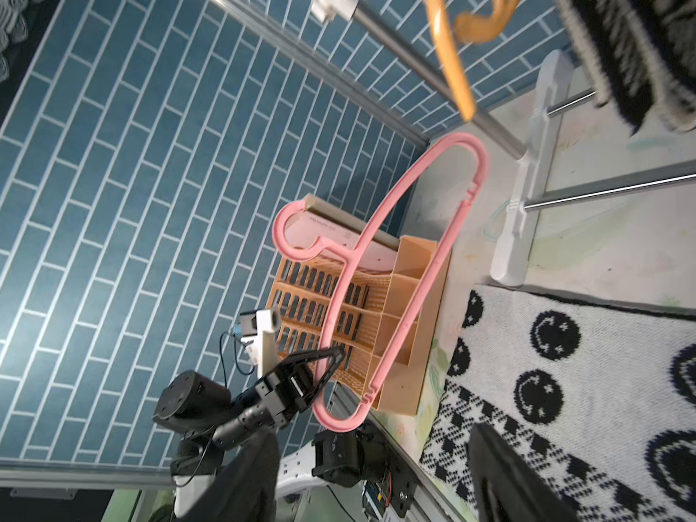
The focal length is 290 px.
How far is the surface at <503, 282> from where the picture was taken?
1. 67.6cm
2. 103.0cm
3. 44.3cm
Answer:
3
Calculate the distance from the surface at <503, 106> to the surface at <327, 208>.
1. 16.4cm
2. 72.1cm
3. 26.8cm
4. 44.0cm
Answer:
4
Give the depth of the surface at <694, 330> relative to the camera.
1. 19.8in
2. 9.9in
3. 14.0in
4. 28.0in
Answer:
2
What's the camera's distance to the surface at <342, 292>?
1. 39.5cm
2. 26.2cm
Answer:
1
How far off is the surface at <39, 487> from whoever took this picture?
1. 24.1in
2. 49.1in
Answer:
1
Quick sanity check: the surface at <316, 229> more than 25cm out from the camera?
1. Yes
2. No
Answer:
1
